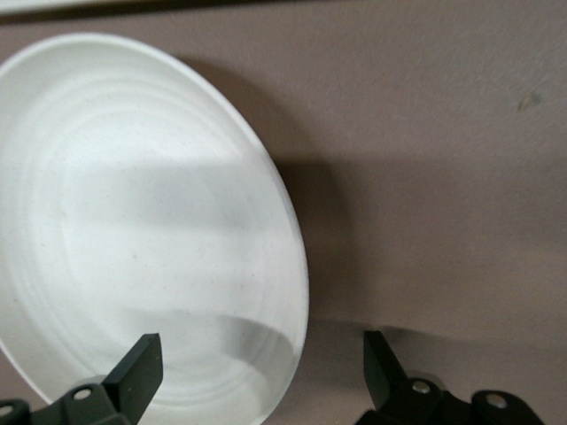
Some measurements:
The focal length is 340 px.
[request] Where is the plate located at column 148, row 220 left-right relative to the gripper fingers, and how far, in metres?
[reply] Laterally, the plate located at column 148, row 220 lies away from the gripper tips by 0.059 metres left.
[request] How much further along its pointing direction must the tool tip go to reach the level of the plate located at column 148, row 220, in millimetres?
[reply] The fingertips would draw even with the plate located at column 148, row 220 after a forward move of 17 millimetres.
